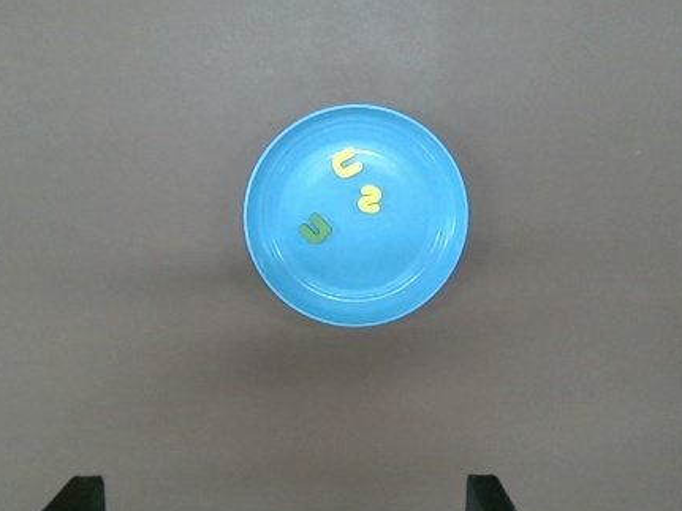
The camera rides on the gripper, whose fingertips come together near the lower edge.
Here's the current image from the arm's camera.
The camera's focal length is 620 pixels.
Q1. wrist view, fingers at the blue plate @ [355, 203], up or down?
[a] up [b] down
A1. a

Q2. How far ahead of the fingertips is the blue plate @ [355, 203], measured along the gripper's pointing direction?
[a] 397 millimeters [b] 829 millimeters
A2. a

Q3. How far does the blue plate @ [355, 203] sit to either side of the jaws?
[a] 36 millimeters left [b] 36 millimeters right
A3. b

